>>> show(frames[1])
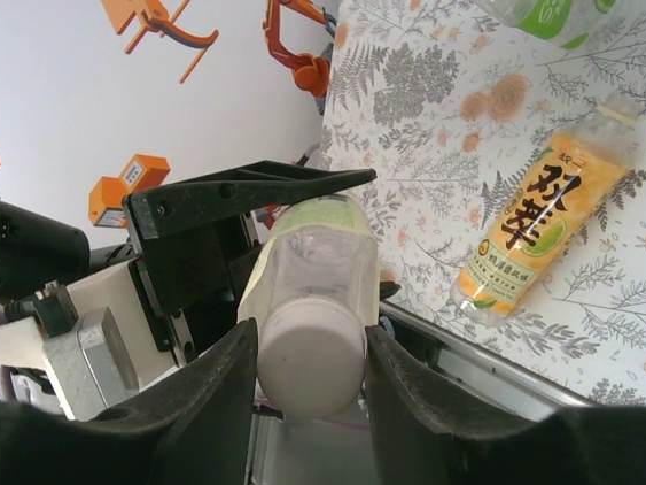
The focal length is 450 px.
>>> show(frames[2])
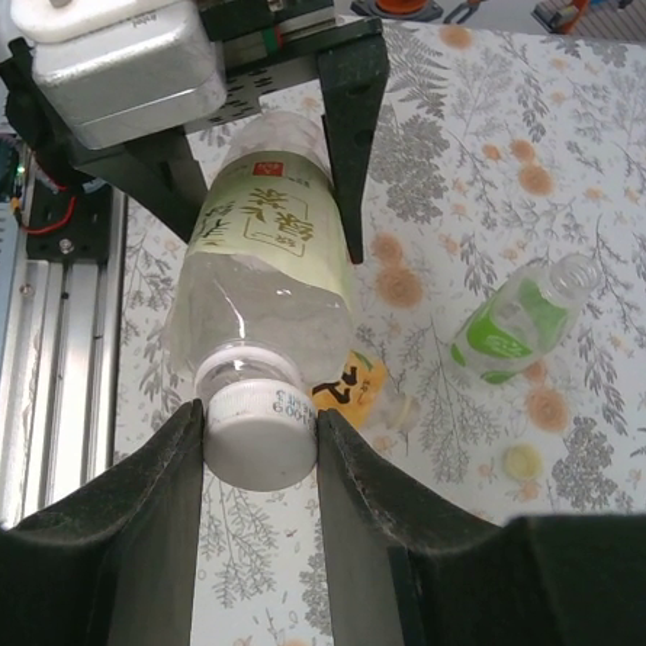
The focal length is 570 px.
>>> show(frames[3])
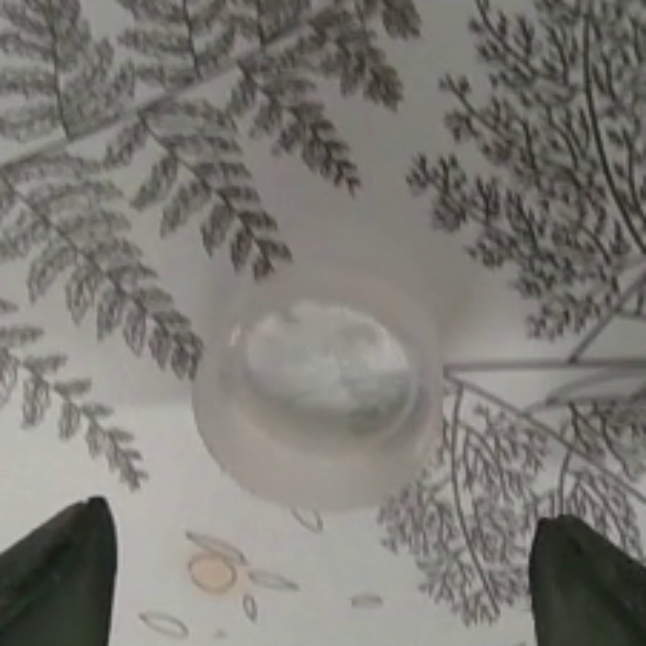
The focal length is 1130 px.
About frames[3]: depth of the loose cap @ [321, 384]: 158 mm
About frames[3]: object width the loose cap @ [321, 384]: 34 mm
